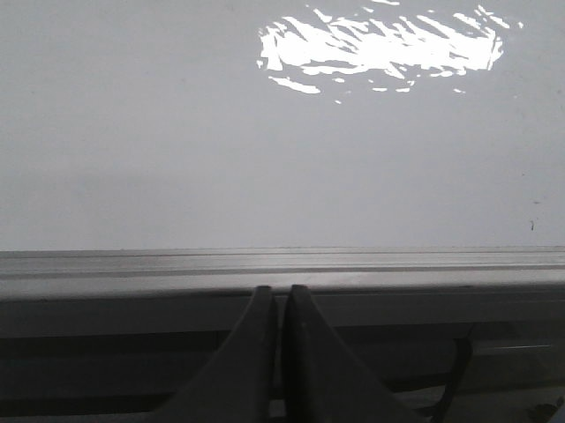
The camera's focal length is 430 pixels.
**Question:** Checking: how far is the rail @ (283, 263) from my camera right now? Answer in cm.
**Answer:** approx. 18 cm

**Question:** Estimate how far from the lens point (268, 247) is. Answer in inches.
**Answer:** approx. 7 in

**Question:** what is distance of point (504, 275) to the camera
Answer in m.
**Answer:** approx. 0.20 m

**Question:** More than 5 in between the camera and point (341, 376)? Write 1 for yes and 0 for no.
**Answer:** 0

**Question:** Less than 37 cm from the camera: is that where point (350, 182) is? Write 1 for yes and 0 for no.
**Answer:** 1

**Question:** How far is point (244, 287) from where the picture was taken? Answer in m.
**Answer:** approx. 0.17 m

